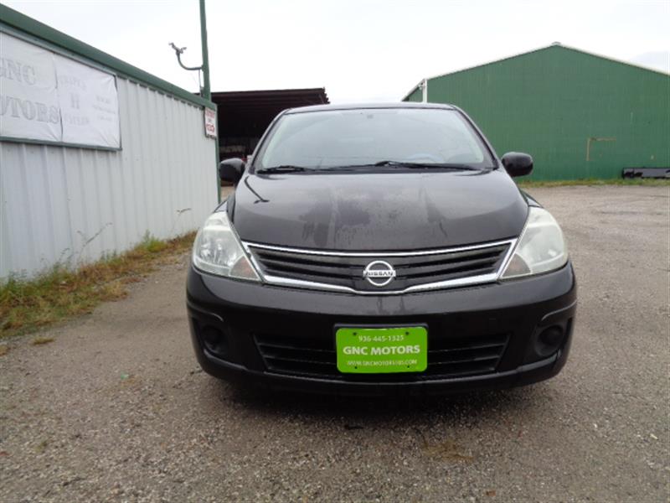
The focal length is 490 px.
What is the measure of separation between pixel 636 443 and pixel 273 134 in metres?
2.50

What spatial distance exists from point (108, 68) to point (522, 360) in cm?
504

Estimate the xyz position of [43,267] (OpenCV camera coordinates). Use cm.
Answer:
(-239, 13, 404)

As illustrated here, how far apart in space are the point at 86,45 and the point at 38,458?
4.17m

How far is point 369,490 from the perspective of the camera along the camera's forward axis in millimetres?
1621

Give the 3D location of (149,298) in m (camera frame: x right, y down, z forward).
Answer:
(-1.53, 0.39, 4.05)

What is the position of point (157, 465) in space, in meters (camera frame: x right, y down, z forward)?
(-0.64, 0.77, 1.77)

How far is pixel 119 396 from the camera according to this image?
2336mm

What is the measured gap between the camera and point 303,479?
168cm

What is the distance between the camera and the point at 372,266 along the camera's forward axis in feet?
5.97

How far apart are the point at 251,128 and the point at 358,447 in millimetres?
23714

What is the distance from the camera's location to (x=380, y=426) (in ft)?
6.58

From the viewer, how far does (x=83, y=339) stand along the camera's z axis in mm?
3113

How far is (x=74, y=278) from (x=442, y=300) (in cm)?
361

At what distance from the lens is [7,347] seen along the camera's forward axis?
2.94 meters

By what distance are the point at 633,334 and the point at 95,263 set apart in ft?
14.8

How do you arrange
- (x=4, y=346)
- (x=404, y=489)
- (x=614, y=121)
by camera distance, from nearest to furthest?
(x=404, y=489)
(x=4, y=346)
(x=614, y=121)

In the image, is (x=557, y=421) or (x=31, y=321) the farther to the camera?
(x=31, y=321)

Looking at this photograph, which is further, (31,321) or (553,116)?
(553,116)

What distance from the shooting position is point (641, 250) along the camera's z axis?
19.5 feet

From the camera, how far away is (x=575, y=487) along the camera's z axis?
5.32 feet

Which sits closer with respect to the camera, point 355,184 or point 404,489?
point 404,489

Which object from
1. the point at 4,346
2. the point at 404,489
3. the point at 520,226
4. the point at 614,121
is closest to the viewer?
the point at 404,489
